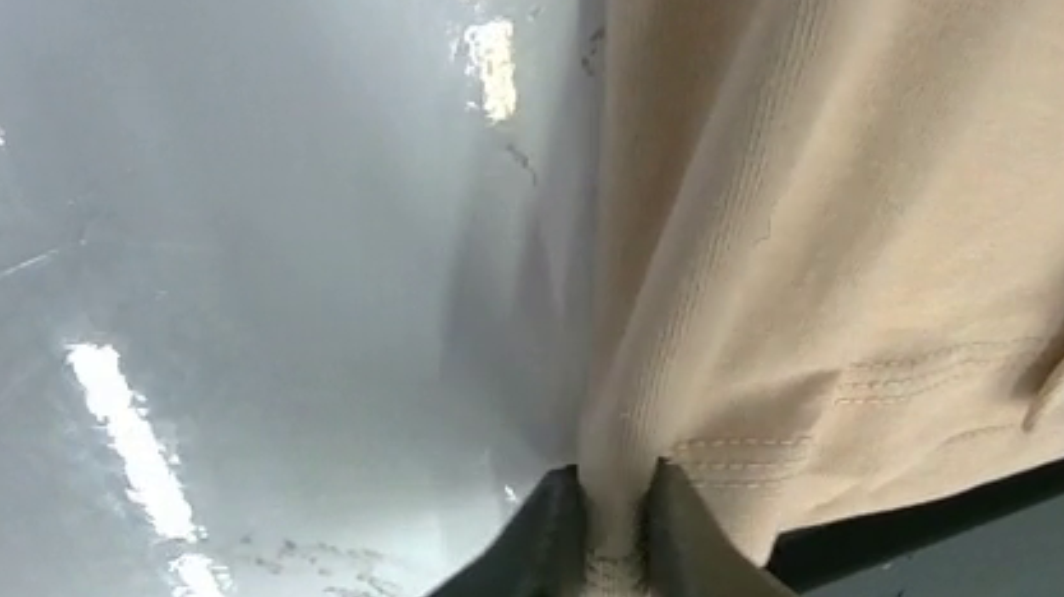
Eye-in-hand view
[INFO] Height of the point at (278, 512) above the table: 0.000 m
